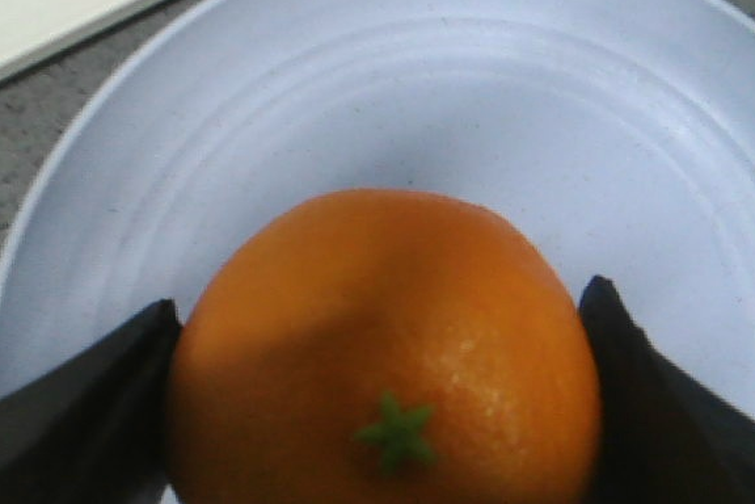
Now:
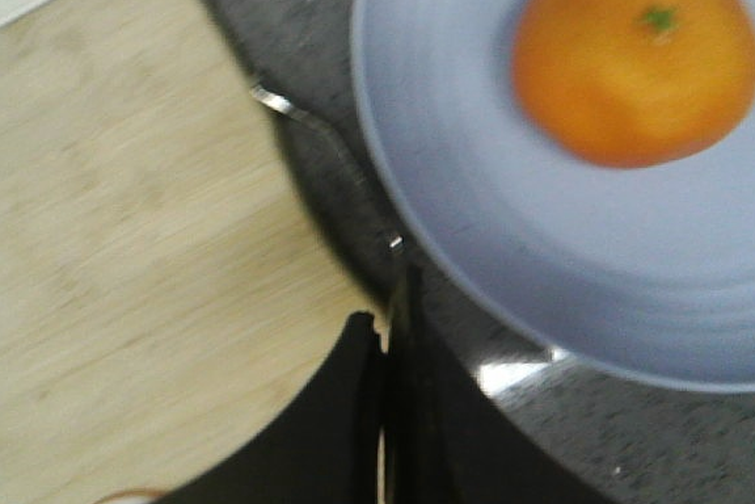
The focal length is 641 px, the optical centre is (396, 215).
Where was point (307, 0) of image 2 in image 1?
out of view
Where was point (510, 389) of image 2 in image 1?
out of view
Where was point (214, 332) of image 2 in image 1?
out of view
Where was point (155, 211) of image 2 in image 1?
out of view
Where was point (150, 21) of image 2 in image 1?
out of view
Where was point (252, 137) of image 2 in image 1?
out of view
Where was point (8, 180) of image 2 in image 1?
out of view
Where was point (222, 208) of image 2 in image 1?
out of view
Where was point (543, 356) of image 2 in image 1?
out of view
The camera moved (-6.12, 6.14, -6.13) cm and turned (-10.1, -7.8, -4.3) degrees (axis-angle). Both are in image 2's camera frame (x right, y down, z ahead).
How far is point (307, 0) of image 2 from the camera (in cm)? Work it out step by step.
Same point in image 1: out of view, so can't triangulate
Depth ≈ 25.2 cm
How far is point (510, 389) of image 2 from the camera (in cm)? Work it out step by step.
Same point in image 1: out of view, so can't triangulate
Depth ≈ 24.0 cm
